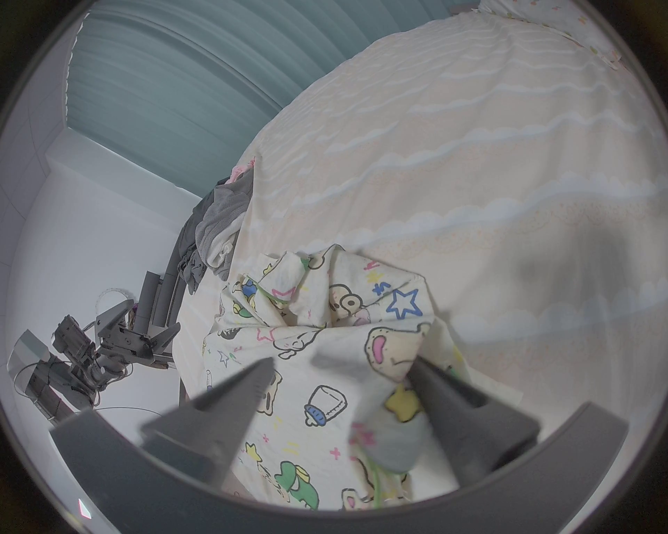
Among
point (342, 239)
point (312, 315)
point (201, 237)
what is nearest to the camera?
point (312, 315)

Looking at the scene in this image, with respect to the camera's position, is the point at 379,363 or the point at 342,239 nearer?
the point at 379,363

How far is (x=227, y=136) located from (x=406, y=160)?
72.14 inches

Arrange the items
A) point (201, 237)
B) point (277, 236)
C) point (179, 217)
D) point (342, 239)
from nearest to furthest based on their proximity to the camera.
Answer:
1. point (342, 239)
2. point (277, 236)
3. point (201, 237)
4. point (179, 217)

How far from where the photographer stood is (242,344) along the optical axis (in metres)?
0.146

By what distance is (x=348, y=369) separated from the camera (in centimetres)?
8.9

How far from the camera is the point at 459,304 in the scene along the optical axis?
0.092 meters

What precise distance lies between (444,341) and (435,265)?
4.9 centimetres

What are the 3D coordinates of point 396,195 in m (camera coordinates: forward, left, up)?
(0.146, -0.055, 0.063)

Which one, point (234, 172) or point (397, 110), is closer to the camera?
point (397, 110)

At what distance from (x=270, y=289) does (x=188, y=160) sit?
2253 mm

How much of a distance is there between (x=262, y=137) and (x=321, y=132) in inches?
32.34

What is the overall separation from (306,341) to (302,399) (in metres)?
0.042

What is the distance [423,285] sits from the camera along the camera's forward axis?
0.356 feet

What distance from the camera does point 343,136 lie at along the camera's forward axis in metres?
0.240

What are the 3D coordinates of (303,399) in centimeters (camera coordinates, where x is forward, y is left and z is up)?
(10.5, 2.1, -9.0)

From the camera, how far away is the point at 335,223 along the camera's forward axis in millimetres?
183

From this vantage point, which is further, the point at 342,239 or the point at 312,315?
the point at 342,239

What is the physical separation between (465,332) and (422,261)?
0.174ft

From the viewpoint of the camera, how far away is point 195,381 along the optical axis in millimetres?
337

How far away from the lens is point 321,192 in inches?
8.67

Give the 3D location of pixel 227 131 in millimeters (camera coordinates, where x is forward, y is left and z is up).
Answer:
(1188, 923, 1186)

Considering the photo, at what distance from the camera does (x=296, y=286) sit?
0.133 m
